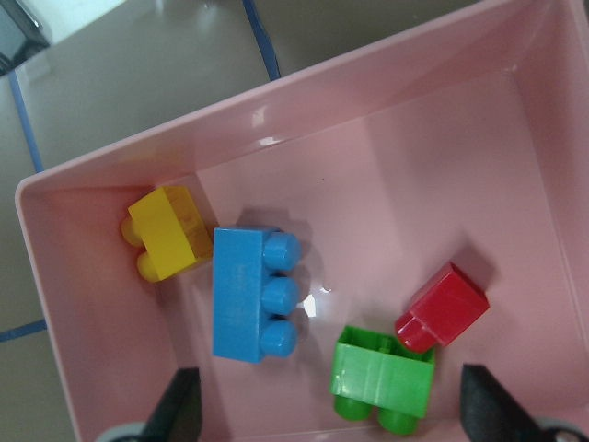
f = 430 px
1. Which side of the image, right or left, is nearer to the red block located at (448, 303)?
right
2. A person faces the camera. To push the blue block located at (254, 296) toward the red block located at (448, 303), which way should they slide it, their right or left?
left
